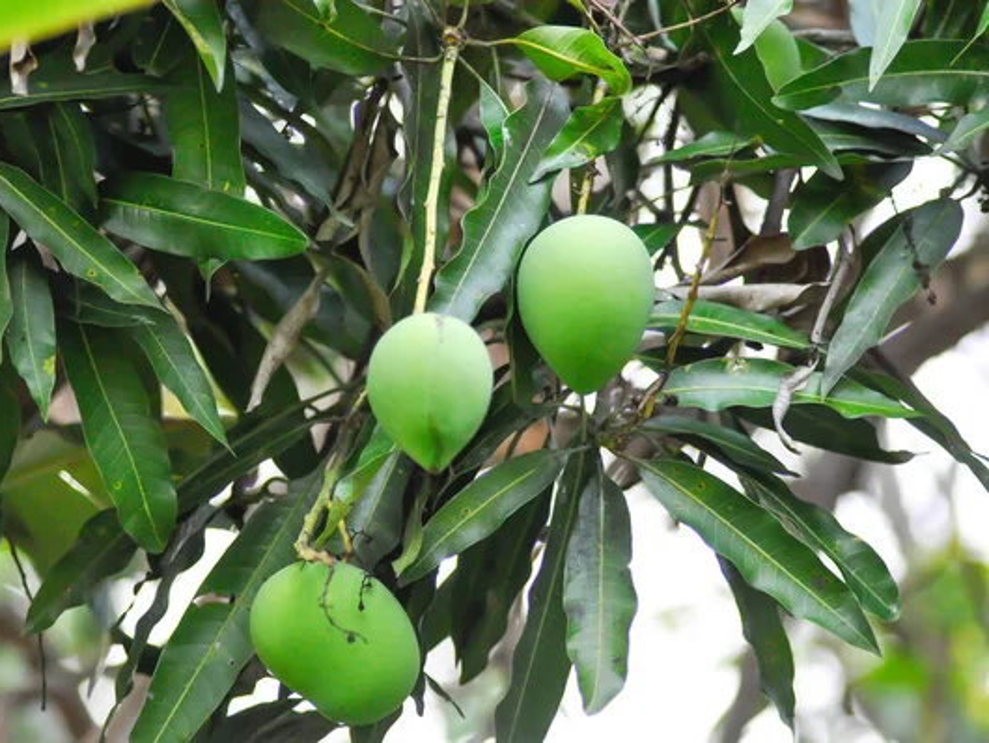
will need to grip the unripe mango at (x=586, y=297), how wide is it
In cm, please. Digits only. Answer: 7.1
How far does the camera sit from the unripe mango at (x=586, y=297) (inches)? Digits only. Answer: 44.7
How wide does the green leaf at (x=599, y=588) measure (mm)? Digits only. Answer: 42
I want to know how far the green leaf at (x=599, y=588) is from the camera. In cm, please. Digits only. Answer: 134.2
